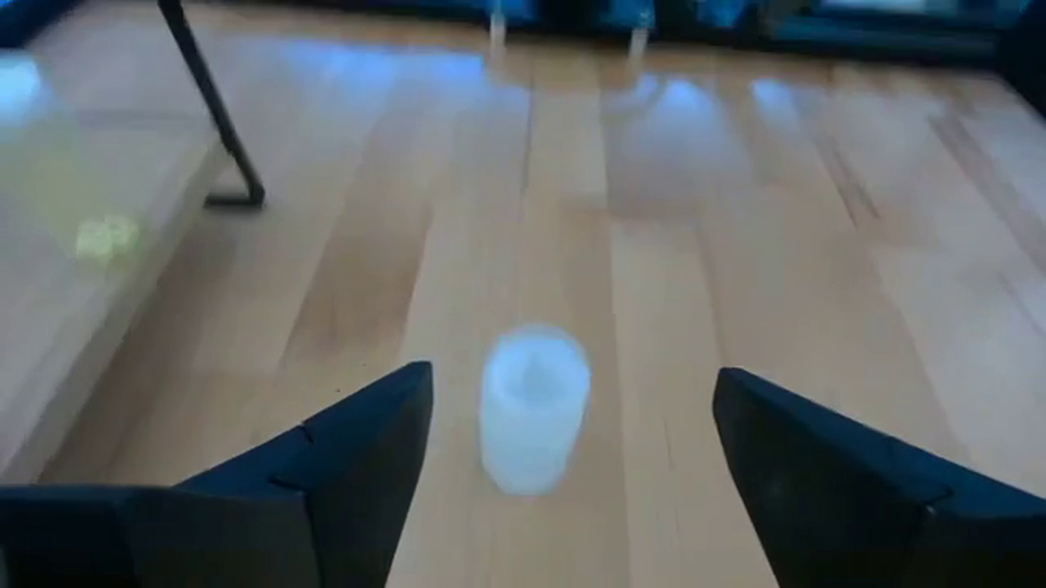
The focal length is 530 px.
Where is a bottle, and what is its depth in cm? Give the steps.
Pixel: (531, 407)
Endpoints: (481, 407), (582, 415)
Size in pixels = sqrt((582 - 481)^2 + (415 - 407)^2) = 101 px
Actual size: about 3.1 cm
Depth = focal length * actual size / size in pixels = 530 * 3.1 / 101 = 16.3 cm
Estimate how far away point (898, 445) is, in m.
0.07
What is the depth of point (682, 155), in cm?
32.6
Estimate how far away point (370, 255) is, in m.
0.26
